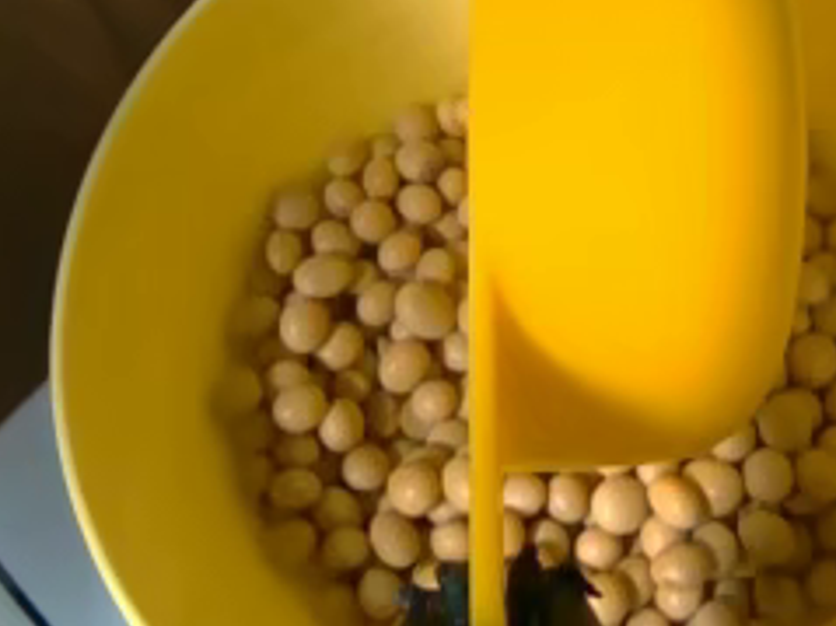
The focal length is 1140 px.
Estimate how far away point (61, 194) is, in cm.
24.1
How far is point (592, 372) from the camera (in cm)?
9.7
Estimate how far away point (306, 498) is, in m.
0.15
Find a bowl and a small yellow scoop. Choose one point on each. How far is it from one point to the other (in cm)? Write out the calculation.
Bowl: at (316, 40), depth ~ 16.0 cm
Small yellow scoop: at (634, 78), depth ~ 9.2 cm
Offset across the image ~ 3.9 cm
Depth offset = 16.0 - 9.2 = 6.8 cm
Straight-line distance = sqrt(offset across the image**2 + depth offset**2) = sqrt(3.9**2 + 6.8**2) = 7.8 cm
